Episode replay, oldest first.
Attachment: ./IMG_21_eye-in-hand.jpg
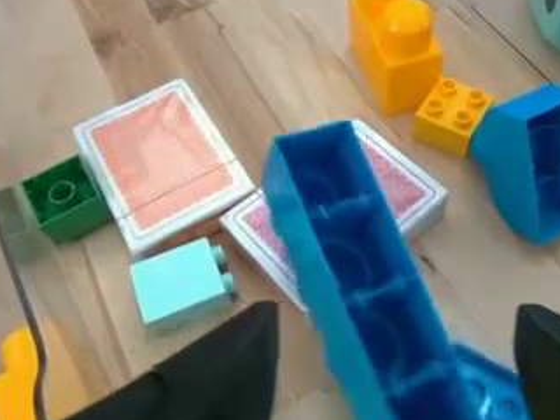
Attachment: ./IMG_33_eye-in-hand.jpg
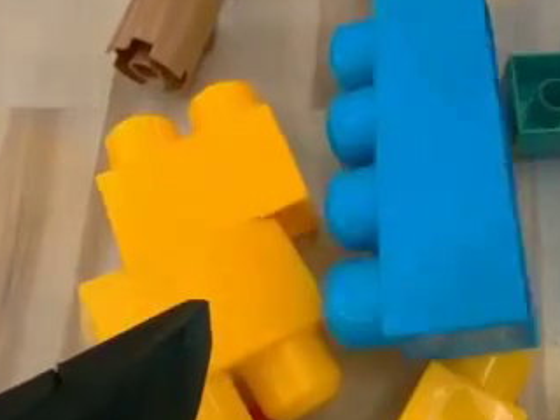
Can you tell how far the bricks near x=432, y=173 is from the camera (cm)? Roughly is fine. 16 cm.
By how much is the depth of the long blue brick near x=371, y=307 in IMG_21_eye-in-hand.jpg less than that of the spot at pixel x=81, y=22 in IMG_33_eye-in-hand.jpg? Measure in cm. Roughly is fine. 7 cm.
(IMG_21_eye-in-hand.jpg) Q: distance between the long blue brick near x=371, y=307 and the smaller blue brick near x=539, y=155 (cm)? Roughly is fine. 12 cm.
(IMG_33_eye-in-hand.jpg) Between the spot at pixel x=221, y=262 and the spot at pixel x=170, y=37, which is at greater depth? The spot at pixel x=170, y=37.
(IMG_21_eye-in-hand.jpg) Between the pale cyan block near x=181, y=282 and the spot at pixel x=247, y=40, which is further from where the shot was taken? The spot at pixel x=247, y=40.
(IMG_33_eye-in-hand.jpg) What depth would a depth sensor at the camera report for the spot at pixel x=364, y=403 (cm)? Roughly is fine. 19 cm.
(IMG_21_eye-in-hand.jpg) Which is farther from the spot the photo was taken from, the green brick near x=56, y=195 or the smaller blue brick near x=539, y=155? The green brick.
